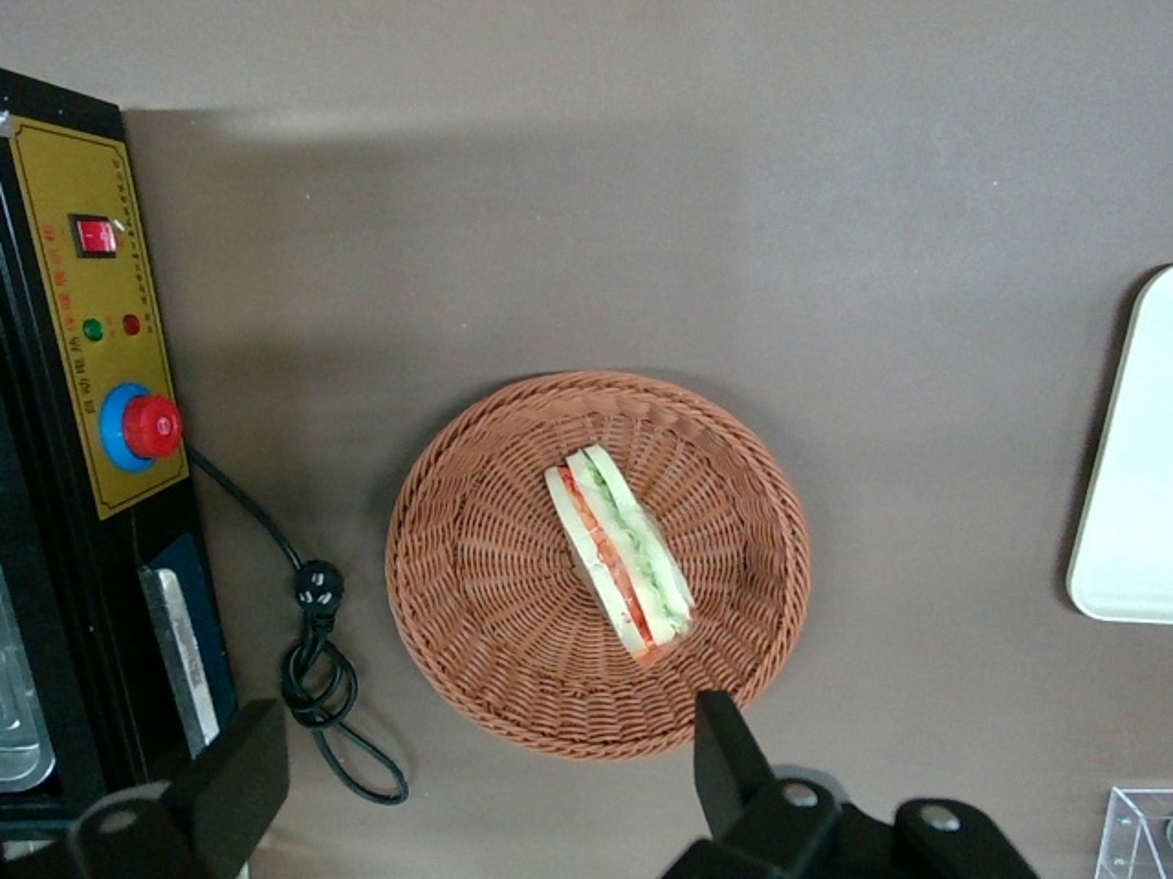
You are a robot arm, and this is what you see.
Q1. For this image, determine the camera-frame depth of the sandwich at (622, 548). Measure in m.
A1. Depth: 0.450 m.

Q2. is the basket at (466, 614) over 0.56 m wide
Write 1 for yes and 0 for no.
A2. 0

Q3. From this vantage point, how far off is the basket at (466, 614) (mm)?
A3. About 547 mm from the camera.

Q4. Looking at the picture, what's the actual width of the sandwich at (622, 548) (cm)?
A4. Maybe 5.1 cm.

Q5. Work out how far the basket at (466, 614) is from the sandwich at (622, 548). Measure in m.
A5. Roughly 0.165 m in a straight line.

